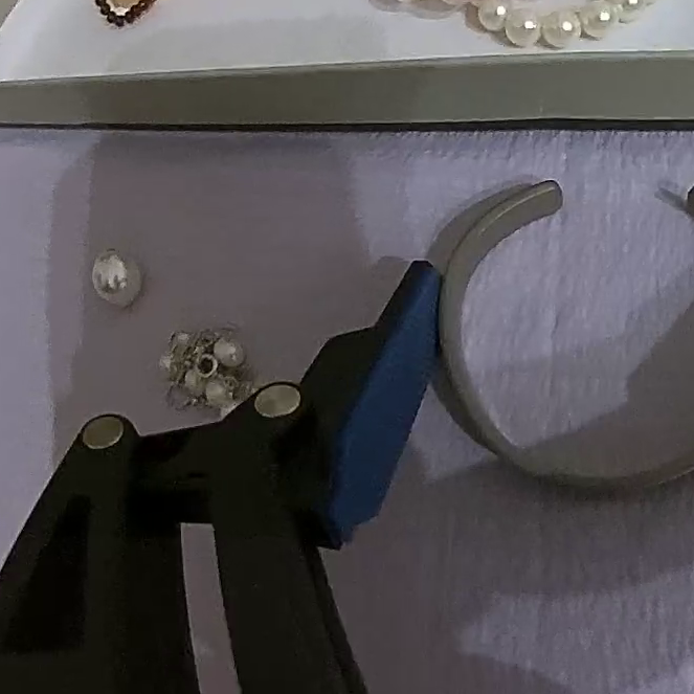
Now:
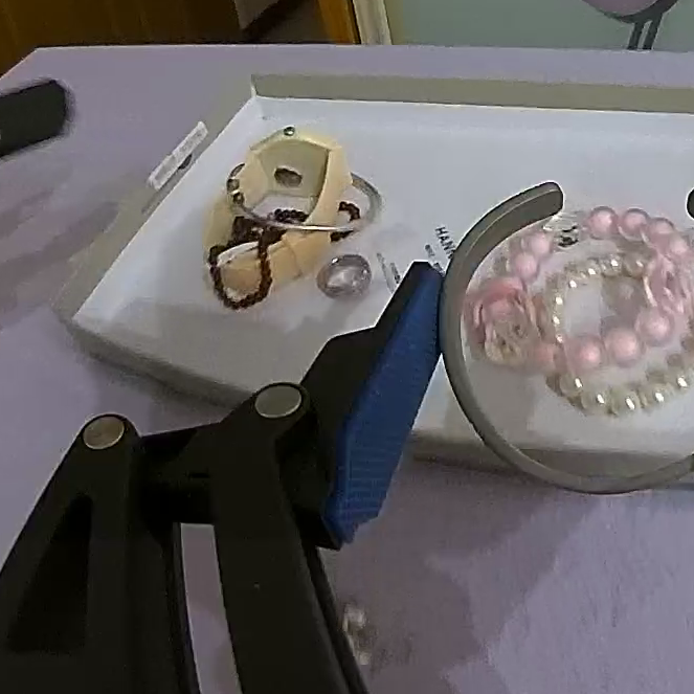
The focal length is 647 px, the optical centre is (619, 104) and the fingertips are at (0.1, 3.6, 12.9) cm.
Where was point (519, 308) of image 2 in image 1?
out of view
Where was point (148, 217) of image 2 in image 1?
out of view
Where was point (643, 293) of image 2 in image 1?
out of view
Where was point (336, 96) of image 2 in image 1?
out of view
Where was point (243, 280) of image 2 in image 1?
out of view
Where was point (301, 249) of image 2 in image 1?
out of view
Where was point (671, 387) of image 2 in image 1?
[619, 6]
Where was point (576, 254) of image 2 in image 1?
out of view
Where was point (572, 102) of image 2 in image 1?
out of view
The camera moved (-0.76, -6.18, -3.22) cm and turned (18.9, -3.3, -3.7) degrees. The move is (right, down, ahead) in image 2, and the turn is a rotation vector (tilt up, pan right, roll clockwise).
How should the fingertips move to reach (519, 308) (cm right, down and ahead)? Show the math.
In image 1: out of view, so can't triangulate
Depth by eye ≈ 21.8 cm
Right of the camera ≈ -3.5 cm
Down from the camera ≈ 7.2 cm
From the fingertips = (right, down, depth) - fingertips = (-3.5, 7.2, 21.8) - (0.1, 3.6, 12.9) = (-3.6, 3.6, 8.9) cm
Is that point where the fingertips would close? no
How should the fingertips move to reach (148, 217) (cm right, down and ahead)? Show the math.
In image 1: out of view, so can't triangulate
Depth by eye ≈ 24.4 cm
Right of the camera ≈ -22.4 cm
Down from the camera ≈ 5.4 cm
From the fingertips = (right, down, depth) - fingertips = (-22.4, 5.4, 24.4) - (0.1, 3.6, 12.9) = (-22.5, 1.8, 11.5) cm
Is that point where the fingertips would close? no
